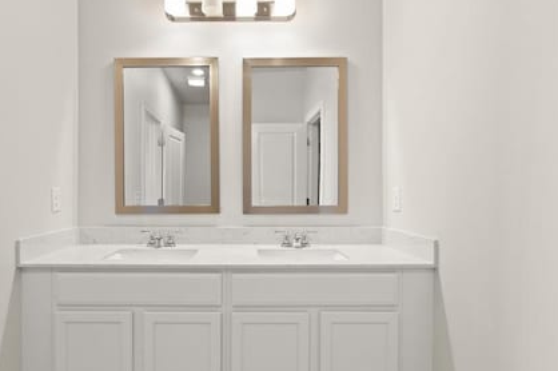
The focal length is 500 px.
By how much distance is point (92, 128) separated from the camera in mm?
2633

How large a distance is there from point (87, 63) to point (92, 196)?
0.72 m

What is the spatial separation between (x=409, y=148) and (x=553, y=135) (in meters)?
1.05

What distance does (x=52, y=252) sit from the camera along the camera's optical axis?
2239 mm

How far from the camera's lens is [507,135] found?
5.02 ft

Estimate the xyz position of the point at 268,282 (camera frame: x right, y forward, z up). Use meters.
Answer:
(-0.04, 2.05, -0.40)

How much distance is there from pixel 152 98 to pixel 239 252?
0.98 m

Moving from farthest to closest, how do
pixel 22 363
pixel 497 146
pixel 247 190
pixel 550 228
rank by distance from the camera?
1. pixel 247 190
2. pixel 22 363
3. pixel 497 146
4. pixel 550 228

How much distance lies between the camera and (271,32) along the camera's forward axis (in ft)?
8.91

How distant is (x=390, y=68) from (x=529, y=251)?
56.8 inches

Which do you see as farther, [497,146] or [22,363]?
[22,363]

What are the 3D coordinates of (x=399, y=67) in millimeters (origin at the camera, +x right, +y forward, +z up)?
(578, 2494, 572)

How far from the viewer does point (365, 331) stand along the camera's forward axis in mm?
2077

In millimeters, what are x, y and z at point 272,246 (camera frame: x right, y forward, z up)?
(-37, 2655, -324)

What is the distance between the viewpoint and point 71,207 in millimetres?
2531

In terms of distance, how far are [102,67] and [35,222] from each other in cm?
97

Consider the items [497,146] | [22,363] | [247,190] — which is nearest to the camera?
[497,146]

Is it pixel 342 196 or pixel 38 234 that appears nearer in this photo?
pixel 38 234

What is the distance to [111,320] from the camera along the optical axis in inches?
78.1

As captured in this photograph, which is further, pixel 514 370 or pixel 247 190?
pixel 247 190

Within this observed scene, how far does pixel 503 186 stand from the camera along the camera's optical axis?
1.55 m

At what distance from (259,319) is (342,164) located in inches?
40.6

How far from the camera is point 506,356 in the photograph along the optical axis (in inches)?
60.4
